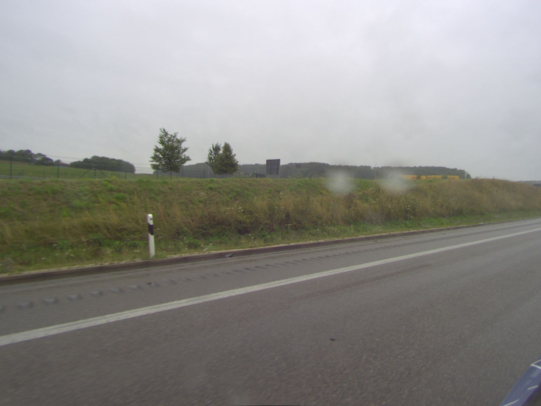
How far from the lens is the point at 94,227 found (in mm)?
10039

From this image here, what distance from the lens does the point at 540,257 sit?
890 centimetres

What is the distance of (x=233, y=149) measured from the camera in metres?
43.5

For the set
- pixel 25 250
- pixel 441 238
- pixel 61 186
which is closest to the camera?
pixel 25 250

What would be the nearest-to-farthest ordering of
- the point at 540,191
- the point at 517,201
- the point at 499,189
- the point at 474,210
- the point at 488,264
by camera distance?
the point at 488,264 → the point at 474,210 → the point at 517,201 → the point at 499,189 → the point at 540,191

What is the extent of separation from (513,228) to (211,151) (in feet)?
133

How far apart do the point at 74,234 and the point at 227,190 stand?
701cm

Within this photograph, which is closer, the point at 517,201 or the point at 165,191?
the point at 165,191

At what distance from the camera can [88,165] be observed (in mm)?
24920

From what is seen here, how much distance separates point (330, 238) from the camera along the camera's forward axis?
12749 mm

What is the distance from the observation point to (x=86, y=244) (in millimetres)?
9553

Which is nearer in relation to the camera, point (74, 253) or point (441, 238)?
point (74, 253)

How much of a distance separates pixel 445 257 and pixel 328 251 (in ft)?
10.1

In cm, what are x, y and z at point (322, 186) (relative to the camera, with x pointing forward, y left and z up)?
(2062, -320, 97)

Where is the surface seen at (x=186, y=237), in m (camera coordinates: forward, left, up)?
(11.61, 2.90, -1.14)

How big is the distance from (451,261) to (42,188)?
12242 mm

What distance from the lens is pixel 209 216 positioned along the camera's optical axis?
12.7m

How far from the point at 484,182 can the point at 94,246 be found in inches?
1846

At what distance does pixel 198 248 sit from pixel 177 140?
26141 millimetres

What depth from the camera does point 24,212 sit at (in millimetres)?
9560

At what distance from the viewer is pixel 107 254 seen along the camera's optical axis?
30.4ft

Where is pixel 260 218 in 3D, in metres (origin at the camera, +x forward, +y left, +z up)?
(14.16, 0.41, -0.62)

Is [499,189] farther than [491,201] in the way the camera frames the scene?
Yes
